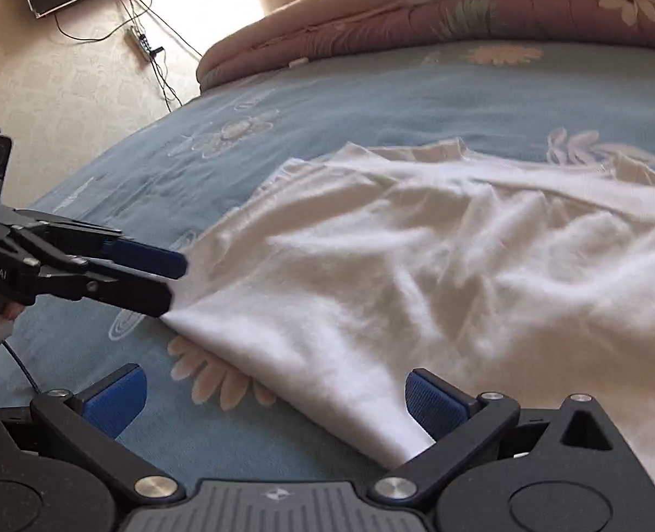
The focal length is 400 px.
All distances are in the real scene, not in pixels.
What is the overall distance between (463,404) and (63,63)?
1962 millimetres

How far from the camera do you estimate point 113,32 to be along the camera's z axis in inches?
58.48

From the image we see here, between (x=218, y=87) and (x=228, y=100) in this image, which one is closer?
(x=228, y=100)

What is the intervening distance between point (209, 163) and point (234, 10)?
1.922 metres

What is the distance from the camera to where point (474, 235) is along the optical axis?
245 millimetres

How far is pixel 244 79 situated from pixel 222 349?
1139 mm

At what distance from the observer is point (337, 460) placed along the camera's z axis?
0.539ft

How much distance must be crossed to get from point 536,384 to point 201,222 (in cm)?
35.0

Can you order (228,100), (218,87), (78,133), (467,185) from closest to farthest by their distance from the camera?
(467,185) → (228,100) → (218,87) → (78,133)

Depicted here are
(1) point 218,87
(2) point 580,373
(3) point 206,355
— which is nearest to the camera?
(2) point 580,373

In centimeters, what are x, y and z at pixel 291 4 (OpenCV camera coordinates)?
(-8.0, -75.4, 99.4)

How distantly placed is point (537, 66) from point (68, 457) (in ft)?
2.162

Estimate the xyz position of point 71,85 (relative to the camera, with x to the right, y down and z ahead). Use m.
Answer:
(-1.106, -0.821, 1.411)

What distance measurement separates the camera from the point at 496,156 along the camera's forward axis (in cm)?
32.9

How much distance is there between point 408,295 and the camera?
0.224m

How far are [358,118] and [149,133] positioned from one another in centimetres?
77.9

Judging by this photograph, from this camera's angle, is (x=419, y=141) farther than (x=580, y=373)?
Yes

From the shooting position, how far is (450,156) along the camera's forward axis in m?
0.343

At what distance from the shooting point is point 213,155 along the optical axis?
23.20 inches

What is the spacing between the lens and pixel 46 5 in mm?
1131

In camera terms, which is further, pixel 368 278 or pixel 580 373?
pixel 368 278

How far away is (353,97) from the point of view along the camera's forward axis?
1.925 feet

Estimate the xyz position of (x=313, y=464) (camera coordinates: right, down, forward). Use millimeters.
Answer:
(-5, 88, 166)
